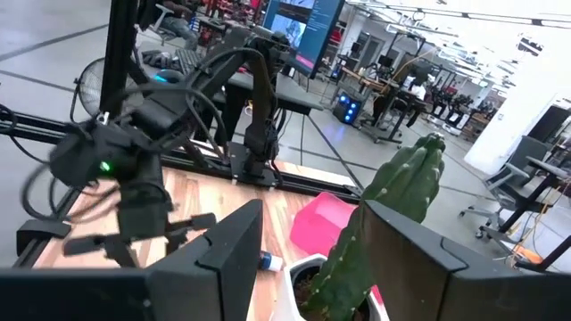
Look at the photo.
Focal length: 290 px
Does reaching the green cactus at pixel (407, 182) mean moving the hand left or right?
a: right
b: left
a
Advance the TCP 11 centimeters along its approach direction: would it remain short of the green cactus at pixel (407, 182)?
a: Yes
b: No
a
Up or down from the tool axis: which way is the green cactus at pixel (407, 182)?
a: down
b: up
a
